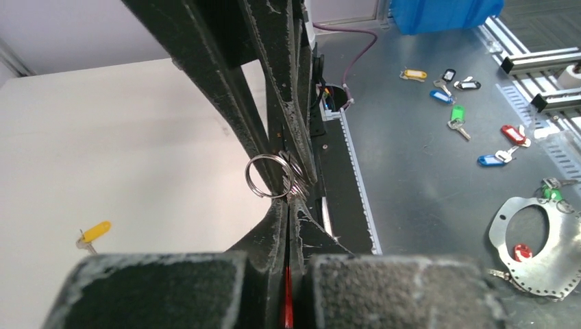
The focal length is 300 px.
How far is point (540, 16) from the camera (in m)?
2.067
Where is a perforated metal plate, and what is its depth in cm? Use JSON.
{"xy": [547, 274], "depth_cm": 40.1}
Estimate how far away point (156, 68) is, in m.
0.769
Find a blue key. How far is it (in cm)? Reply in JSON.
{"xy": [487, 160], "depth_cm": 51.4}
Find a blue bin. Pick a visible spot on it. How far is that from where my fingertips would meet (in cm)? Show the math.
Where the fingertips would meet: pixel (288, 200), depth ≈ 14.9 cm
Blue bin: pixel (422, 16), depth ≈ 70.8 cm
Forward = object depth - fingertip depth = 70.8 - 14.9 = 55.9 cm
Right of the fingertips ≈ 31.8 cm
Down from the fingertips ≈ -37.9 cm
Straight-line distance = sqrt(forward^2 + right^2 + down^2) = sqrt(55.9^2 + 31.8^2 + (-37.9)^2) = 74.6 cm
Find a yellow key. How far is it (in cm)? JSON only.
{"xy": [101, 227], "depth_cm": 51.1}
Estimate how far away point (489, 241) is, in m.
0.438
